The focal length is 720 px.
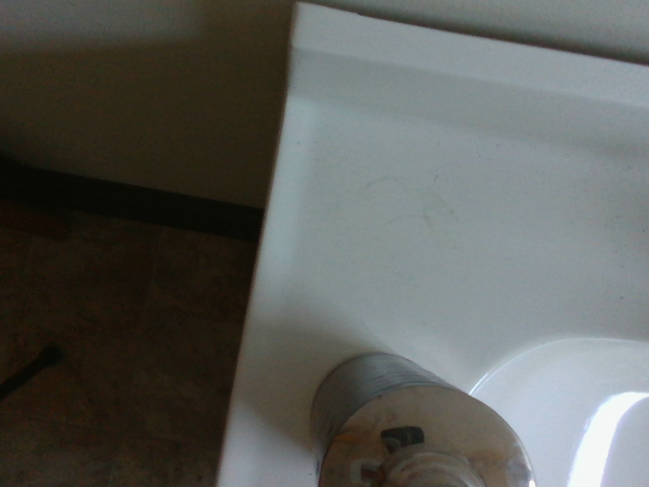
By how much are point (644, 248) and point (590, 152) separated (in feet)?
0.173

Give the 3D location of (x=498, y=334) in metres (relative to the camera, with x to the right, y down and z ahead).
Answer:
(0.084, 0.044, 0.354)

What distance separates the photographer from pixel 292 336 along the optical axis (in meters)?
0.350

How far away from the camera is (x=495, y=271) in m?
0.355

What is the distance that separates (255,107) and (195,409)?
78.8cm

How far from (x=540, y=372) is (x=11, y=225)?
0.835m

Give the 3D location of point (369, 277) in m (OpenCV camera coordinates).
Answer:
(0.022, 0.016, 0.352)

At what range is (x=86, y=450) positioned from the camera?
117.9 centimetres

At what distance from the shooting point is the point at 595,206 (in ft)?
1.173

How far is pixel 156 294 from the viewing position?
1193mm

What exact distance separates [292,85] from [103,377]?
0.956 metres

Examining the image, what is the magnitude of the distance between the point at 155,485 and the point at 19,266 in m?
0.420

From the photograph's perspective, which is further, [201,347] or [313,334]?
[201,347]

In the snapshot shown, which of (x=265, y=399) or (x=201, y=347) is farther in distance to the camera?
(x=201, y=347)

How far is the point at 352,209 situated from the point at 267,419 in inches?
4.26

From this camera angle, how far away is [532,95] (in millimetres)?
312

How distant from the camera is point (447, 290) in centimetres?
35.3

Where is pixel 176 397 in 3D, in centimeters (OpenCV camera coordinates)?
(-24.0, 25.1, 118.4)

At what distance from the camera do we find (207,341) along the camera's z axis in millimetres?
1189

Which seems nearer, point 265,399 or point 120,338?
point 265,399

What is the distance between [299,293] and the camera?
1.151 ft
